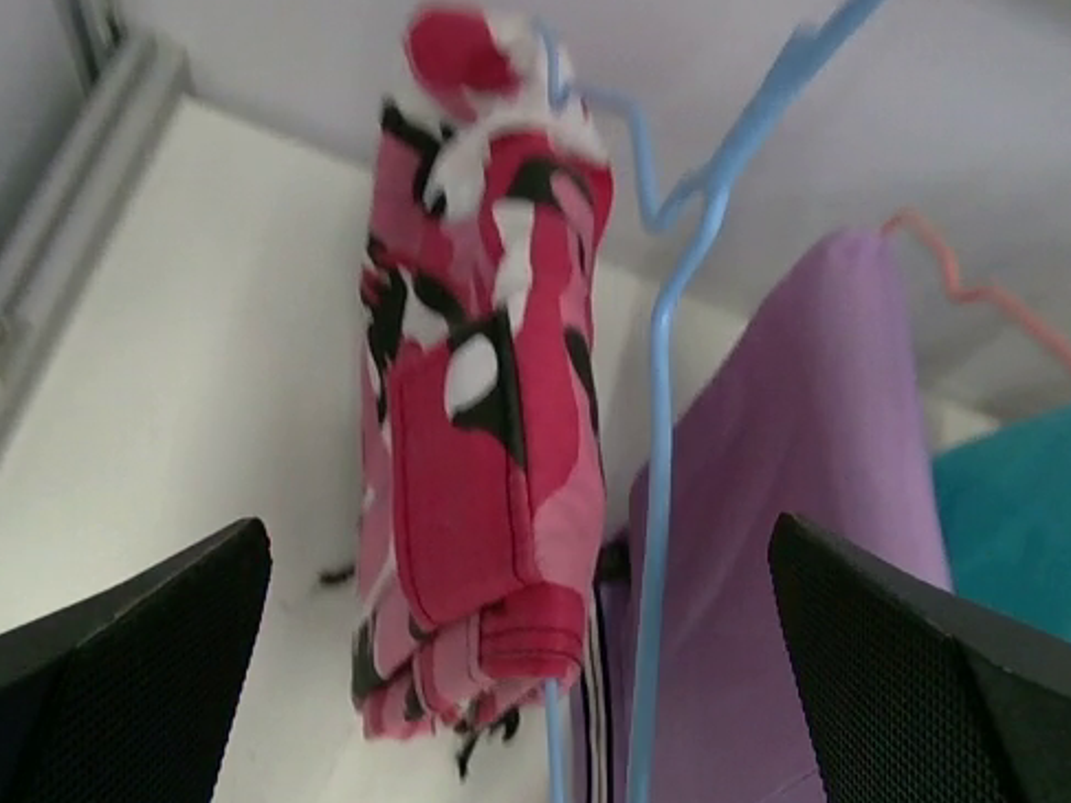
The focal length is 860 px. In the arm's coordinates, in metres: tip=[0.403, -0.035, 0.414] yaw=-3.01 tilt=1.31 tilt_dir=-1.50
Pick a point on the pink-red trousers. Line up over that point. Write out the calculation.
Pink-red trousers: pixel (478, 423)
Going straight down, the gripper lands at: (390, 700)
Gap right in the picture ≈ 0.013 m
Gap up in the picture ≈ 0.076 m
Picture right, in the arm's axes = (cos(yaw), sin(yaw)) = (cos(-3.01), sin(-3.01)) = (-0.991, -0.131)
Picture up, in the arm's axes = (-sin(yaw), cos(yaw)) = (0.131, -0.991)
Move = gap right * picture right + gap up * picture up = 0.013 * (-0.991, -0.131) + 0.076 * (0.131, -0.991) = (-0.003, -0.077) m
Goal = tip + move = (0.403, -0.035) + (-0.003, -0.077) = (0.400, -0.112) m
Length of the move = sqrt((-0.003)^2 + (-0.077)^2) = 0.077 m
Lined up before the move (within 0.02 m)? 0.077 >= 0.02, so no
